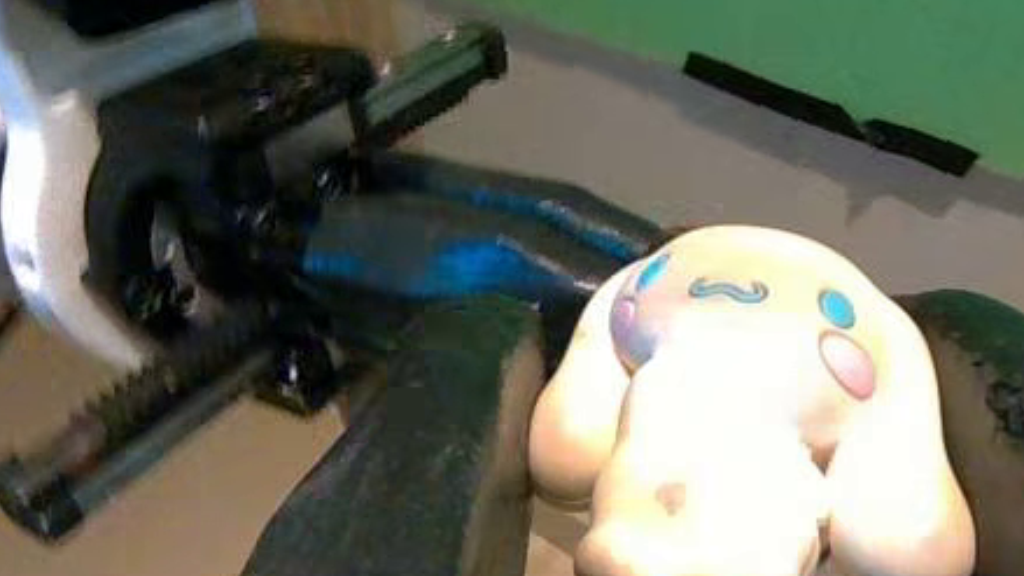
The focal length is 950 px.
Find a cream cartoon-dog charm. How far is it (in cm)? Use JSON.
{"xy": [738, 406], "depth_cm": 8.0}
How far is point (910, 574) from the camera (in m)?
0.07
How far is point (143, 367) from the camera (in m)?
0.14
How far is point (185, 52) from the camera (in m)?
0.16
